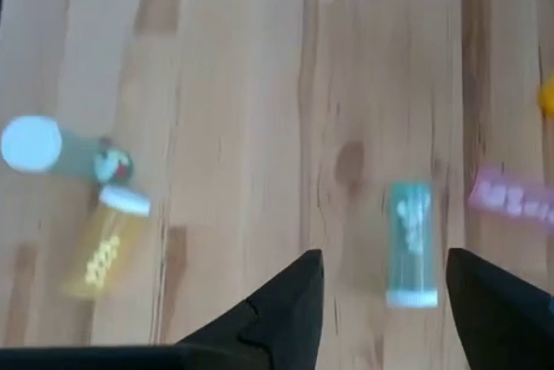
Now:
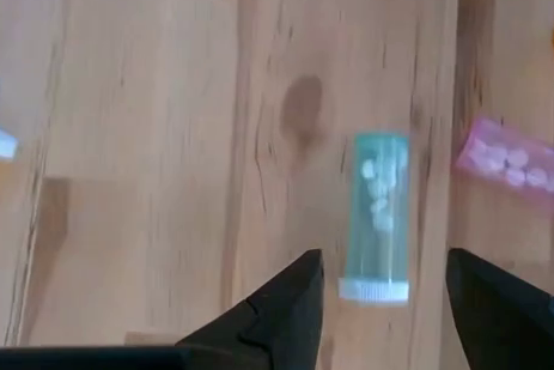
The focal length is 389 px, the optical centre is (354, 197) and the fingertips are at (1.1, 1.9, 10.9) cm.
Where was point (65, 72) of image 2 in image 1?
[179, 150]
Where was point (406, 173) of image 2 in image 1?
[430, 209]
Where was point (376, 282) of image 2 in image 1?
[412, 291]
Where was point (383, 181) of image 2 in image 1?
[413, 216]
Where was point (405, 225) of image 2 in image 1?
[431, 248]
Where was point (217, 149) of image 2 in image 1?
[289, 200]
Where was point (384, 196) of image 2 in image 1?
[415, 228]
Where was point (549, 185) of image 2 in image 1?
[540, 212]
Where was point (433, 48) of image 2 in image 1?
[445, 114]
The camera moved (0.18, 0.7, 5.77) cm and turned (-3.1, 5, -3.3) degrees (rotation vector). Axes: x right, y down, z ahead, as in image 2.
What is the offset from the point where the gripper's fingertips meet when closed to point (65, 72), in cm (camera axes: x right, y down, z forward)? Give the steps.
Same point in image 1: (179, 150)
Lens distortion: small
Without the rotation = (179, 150) rotated by (3.1, -5, 3.3) degrees = (138, 114)
Parallax in x = 138 − 65 = 73 px
Pixels from centre = 138 − 354 = -216 px
Depth = (focal length × move right − pixels from centre × move ahead) ÷ parallax = (389 × 0.18 − (-216) × 5.77) ÷ 73 = (70.02 − (-1246.32)) ÷ 73 = 1316.34 ÷ 73 = 18.0 cm
Right of the camera ≈ -13.6 cm
Down from the camera ≈ -5.9 cm
From the fingertips = (right, down, depth) − fingertips = (-13.6, -5.9, 18.0) − (1.1, 1.9, 10.9) = (-14.7, -7.8, 7.1) cm
Between the fingers? no
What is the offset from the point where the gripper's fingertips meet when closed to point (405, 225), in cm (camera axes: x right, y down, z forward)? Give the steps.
Same point in image 1: (431, 248)
Lens distortion: small, but the shift is too small to rely on once the turn is undone
Depth ≈ 16.2 cm
Right of the camera = (x − centre x) × depth ÷ focal length = (405 − 354) × 16.2 ÷ 389 = 2.1 cm
Down from the camera = (y − centre y) × depth ÷ focal length = (225 − 197) × 16.2 ÷ 389 = 1.2 cm
From the fingertips = (right, down, depth) − fingertips = (2.1, 1.2, 16.2) − (1.1, 1.9, 10.9) = (1.0, -0.7, 5.3) cm
Between the fingers? no
